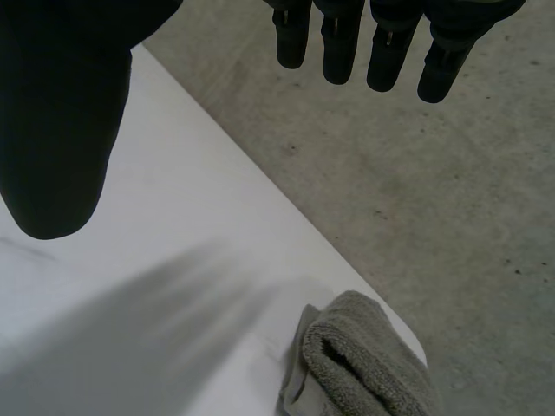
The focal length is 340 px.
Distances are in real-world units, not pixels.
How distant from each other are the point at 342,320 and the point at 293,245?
0.767ft

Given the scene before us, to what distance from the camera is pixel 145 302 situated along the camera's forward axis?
248 mm

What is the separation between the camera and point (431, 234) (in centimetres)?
61.2

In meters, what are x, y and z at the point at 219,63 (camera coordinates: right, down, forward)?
(-0.111, -0.287, 0.690)

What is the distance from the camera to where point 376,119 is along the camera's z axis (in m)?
0.612

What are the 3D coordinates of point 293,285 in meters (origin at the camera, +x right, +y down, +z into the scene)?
(0.024, 0.100, 0.427)

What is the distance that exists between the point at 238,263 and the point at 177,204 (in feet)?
0.298

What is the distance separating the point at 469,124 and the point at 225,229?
447mm

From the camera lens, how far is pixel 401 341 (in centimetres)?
39.0

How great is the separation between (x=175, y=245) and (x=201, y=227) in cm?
5.7

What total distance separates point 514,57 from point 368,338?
51.2cm

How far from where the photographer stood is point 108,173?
1.062 ft

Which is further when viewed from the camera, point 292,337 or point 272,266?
point 272,266

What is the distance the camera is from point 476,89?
556 millimetres

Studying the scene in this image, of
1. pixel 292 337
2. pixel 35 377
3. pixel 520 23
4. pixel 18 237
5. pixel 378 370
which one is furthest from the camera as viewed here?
pixel 520 23

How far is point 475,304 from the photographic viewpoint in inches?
23.87

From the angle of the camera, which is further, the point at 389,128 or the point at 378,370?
the point at 389,128

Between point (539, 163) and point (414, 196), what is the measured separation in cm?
19.4

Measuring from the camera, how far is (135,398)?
19.5 centimetres

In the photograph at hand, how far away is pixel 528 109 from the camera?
1.764 feet

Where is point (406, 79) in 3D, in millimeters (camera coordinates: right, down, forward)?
(227, -217, 586)

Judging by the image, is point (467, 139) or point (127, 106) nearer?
point (127, 106)

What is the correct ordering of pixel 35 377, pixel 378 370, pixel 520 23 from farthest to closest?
pixel 520 23 > pixel 378 370 > pixel 35 377
